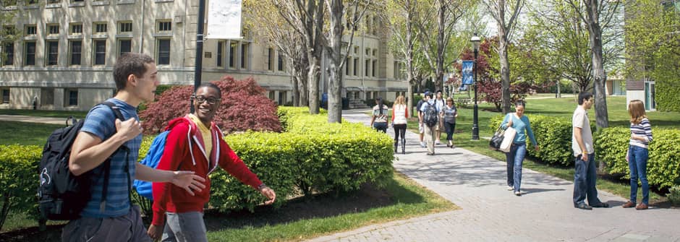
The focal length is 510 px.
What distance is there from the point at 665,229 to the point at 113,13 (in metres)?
31.9

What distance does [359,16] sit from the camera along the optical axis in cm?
1354

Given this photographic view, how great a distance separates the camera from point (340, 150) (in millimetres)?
7703

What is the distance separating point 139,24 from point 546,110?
32959 mm

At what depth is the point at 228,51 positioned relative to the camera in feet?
104

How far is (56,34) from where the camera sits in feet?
110

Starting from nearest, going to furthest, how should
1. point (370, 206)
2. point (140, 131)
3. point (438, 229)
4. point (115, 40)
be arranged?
point (140, 131), point (438, 229), point (370, 206), point (115, 40)

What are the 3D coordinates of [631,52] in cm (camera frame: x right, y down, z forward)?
(1391, -328, 2445)

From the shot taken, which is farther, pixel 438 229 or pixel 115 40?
pixel 115 40

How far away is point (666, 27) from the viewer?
23.7m

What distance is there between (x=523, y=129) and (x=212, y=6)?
5.79 m

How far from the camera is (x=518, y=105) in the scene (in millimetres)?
9531

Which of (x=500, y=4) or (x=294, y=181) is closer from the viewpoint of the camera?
(x=294, y=181)

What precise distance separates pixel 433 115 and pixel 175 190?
11.1 m

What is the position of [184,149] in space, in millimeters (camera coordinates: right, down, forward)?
(-1112, 201, 3650)

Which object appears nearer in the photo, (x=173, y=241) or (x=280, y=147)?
(x=173, y=241)

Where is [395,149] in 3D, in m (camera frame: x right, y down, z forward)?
(1.58, 0.82, 14.58)

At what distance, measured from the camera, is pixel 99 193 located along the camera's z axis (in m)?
2.85

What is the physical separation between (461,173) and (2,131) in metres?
15.7

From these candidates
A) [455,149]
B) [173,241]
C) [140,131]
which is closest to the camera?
[140,131]

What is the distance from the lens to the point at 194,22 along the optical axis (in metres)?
29.4

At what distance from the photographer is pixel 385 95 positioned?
162 feet

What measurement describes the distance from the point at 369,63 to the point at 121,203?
45637 millimetres
